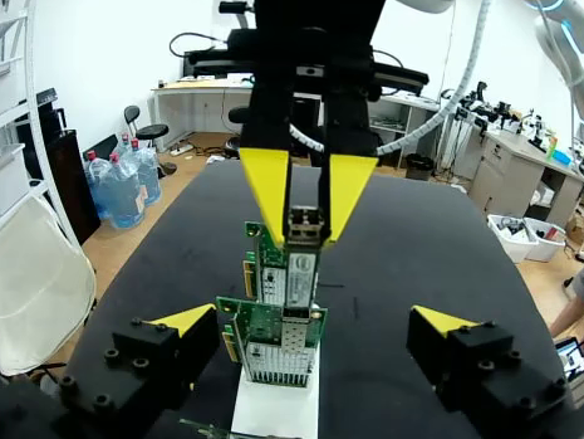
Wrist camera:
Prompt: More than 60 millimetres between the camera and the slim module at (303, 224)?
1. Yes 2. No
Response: 1.

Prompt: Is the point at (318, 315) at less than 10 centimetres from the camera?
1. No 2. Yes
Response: 1.

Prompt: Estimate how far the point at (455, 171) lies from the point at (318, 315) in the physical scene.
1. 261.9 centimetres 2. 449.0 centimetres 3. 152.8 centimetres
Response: 1.

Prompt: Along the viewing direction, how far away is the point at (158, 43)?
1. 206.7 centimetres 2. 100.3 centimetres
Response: 1.

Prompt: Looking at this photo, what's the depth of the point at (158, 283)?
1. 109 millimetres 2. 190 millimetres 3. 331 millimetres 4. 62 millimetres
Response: 3.

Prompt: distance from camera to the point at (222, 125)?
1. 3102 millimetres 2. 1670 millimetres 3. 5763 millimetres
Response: 1.

